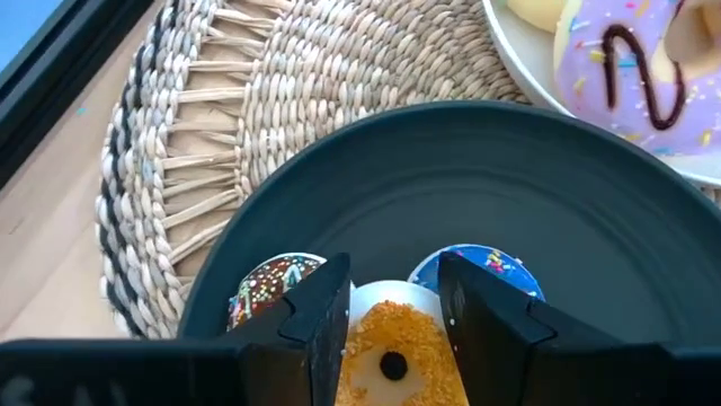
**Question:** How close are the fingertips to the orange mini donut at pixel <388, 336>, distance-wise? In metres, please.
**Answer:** 0.020m

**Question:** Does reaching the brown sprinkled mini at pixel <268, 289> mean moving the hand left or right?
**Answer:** Left

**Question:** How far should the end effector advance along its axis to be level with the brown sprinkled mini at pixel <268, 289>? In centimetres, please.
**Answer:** 1.2cm

